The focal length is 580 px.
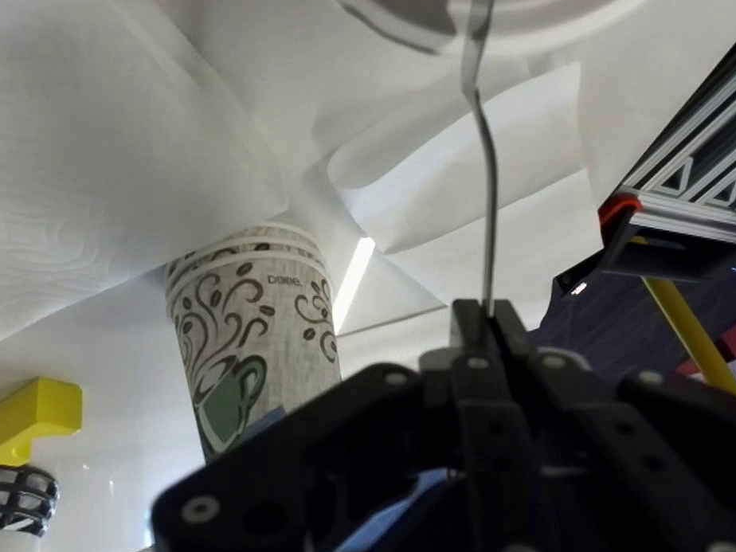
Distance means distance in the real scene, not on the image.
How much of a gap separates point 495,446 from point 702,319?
3.359 metres

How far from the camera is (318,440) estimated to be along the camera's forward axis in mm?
101

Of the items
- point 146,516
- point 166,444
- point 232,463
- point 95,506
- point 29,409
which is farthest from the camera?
point 146,516

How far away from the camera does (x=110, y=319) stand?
0.332 metres

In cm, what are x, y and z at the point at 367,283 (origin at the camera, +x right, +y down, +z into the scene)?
(0.0, 0.5, 36.9)

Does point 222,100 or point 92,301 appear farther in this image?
point 92,301

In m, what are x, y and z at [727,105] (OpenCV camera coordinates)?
(0.255, -0.121, 0.412)

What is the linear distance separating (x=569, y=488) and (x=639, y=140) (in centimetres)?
27.8

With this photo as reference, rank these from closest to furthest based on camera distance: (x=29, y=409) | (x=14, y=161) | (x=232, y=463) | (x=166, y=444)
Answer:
(x=232, y=463)
(x=14, y=161)
(x=29, y=409)
(x=166, y=444)

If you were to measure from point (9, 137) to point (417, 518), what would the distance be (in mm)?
213

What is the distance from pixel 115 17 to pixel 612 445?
0.645 feet

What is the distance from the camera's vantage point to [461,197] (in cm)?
30.9

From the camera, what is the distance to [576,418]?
10.1 cm

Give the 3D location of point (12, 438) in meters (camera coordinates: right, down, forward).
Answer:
(-0.216, 0.099, 0.357)

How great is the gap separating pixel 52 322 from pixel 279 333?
0.471 ft

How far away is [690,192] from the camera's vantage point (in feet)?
1.617

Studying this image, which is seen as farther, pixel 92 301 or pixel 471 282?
pixel 471 282

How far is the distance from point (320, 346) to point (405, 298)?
12.8 cm

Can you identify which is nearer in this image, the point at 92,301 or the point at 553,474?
the point at 553,474

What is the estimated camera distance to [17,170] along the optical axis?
231mm

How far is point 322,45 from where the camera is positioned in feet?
0.752

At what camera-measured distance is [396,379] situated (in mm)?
119

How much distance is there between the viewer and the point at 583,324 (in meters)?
2.551
